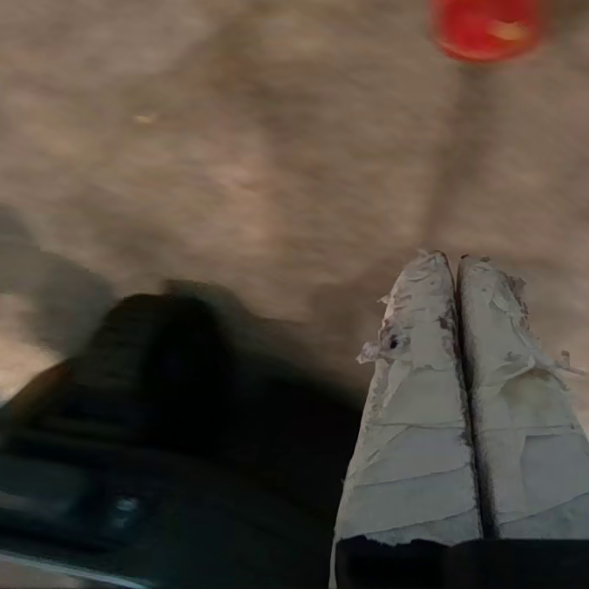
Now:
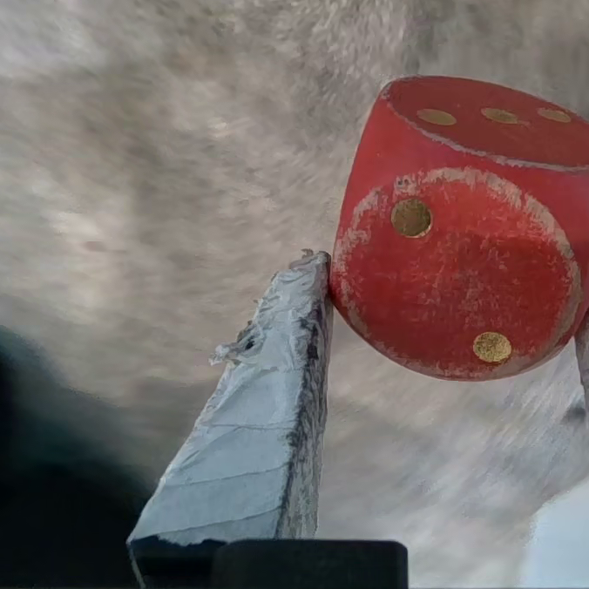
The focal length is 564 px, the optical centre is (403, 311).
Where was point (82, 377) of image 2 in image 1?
[269, 304]
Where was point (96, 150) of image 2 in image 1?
[228, 104]
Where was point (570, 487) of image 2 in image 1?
out of view
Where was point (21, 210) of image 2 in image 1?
[191, 177]
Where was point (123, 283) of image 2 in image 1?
[277, 209]
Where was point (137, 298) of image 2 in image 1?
[290, 218]
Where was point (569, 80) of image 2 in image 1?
out of view
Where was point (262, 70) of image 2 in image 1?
out of view
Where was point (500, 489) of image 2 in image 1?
out of view
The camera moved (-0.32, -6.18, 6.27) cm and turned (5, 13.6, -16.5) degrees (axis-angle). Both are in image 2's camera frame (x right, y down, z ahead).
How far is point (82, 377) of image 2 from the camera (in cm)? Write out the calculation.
Match in image 1: (269, 304)
Lens distortion: small
With the camera's turn undone = (269, 304) rotated by (-5, -13.6, 16.5) degrees = (119, 293)
Parallax in y = 293 - 377 = -84 px
Pixels from centre = 293 - 311 = -18 px
Depth = (focal length * move down - pixels from centre * move ahead) / parallax = (564 * (-6.18) - (-18) * 6.27) / (-84) = (-3485.52 - (-112.86)) / (-84) = -3372.66 / (-84) = 40.2 cm
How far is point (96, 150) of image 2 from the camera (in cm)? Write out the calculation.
Match in image 1: (228, 104)
Lens distortion: small
With the camera's turn undone = (228, 104) rotated by (-5, -13.6, 16.5) degrees = (144, 78)
Parallax in y = 78 - 150 = -72 px
Pixels from centre = 78 - 311 = -233 px
Depth = (focal length * move down - pixels from centre * move ahead) / parallax = (564 * (-6.18) - (-233) * 6.27) / (-72) = (-3485.52 - (-1460.91)) / (-72) = -2024.61 / (-72) = 28.1 cm
